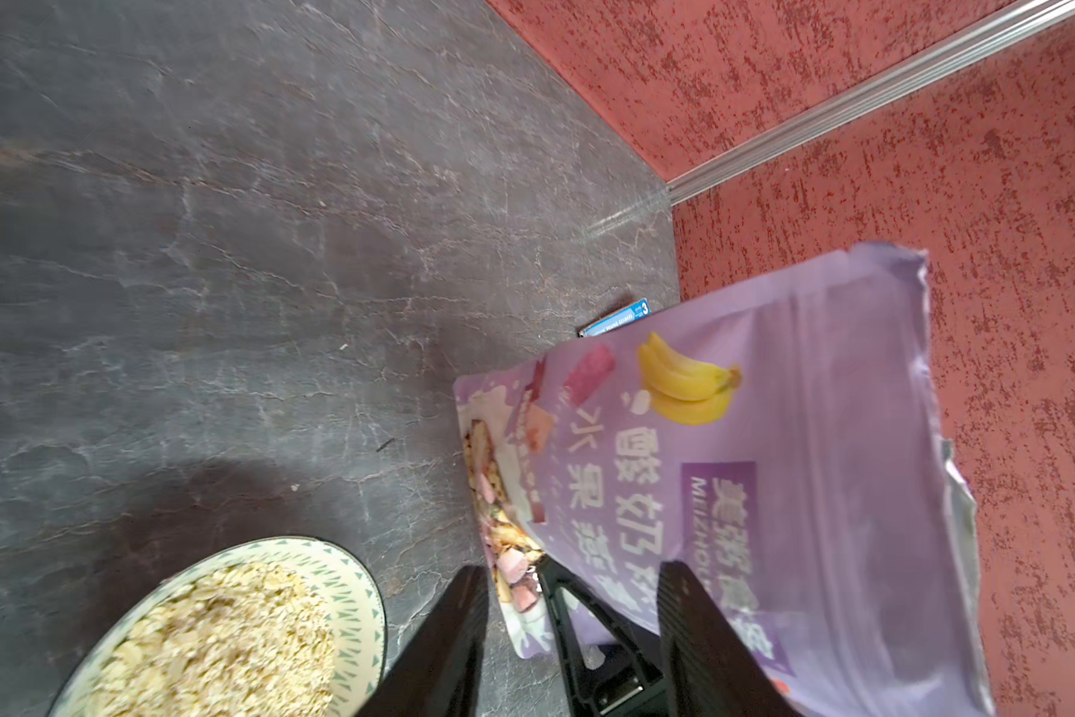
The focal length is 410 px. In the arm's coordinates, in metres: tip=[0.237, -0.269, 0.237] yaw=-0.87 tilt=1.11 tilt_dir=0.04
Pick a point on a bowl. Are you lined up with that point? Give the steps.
Bowl: at (331, 570)
Going straight down, the gripper lands at: (303, 540)
Error right in the image: about 0.020 m
Error up in the image: about -0.015 m
Image right, in the arm's axes = (cos(yaw), sin(yaw)) = (cos(-0.87), sin(-0.87)) = (0.645, -0.764)
Image up, in the arm's axes = (-sin(yaw), cos(yaw)) = (0.764, 0.645)
Move = error right * image right + error up * image up = 0.020 * (0.645, -0.764) + (-0.015) * (0.764, 0.645) = (0.001, -0.025) m
Target = tip + move = (0.237, -0.269) + (0.001, -0.025) = (0.238, -0.294) m
Distance to move = sqrt(0.001^2 + (-0.025)^2) = 0.025 m
Lined up (within 0.02 m)? 0.025 >= 0.02, so no
